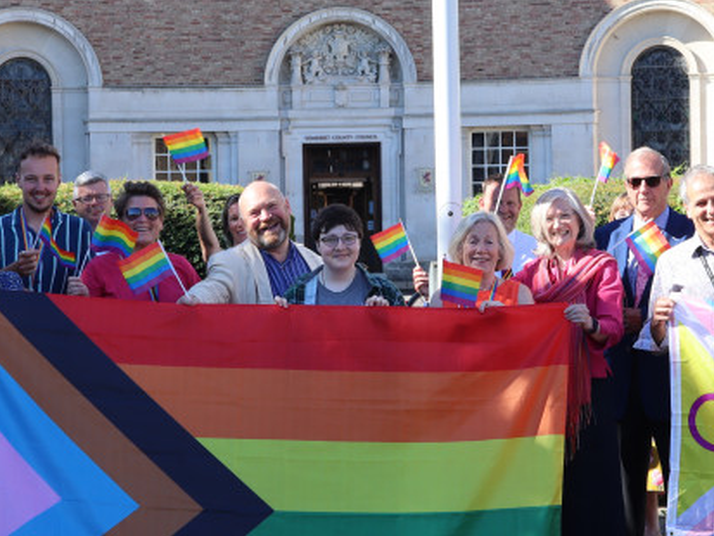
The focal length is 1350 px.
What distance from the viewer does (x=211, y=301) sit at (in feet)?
19.8

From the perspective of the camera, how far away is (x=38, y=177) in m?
7.16

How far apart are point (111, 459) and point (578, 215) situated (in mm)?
2505

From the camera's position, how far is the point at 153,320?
229 inches

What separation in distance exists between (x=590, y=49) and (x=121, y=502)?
76.6ft

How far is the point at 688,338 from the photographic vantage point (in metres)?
6.15

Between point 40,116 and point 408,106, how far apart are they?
764cm

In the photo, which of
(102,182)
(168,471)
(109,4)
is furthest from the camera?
(109,4)

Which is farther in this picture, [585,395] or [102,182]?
[102,182]

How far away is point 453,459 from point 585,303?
3.46ft

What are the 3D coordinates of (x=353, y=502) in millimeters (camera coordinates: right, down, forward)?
(-16, 988, 5722)

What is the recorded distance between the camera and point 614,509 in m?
6.34

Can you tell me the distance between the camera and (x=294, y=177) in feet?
92.8

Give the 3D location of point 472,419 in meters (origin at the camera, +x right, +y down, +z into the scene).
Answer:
(0.50, 0.65, 5.86)

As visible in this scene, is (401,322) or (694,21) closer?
(401,322)

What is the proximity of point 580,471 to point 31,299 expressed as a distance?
262cm

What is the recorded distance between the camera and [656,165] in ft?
22.9

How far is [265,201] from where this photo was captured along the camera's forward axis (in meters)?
6.47

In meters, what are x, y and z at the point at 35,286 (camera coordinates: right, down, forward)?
(-1.69, 0.10, 7.06)

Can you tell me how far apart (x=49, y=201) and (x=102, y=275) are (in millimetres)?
737

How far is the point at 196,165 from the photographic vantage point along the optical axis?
1132 inches

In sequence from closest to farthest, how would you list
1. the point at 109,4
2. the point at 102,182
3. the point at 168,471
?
the point at 168,471, the point at 102,182, the point at 109,4

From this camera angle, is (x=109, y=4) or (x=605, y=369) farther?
(x=109, y=4)
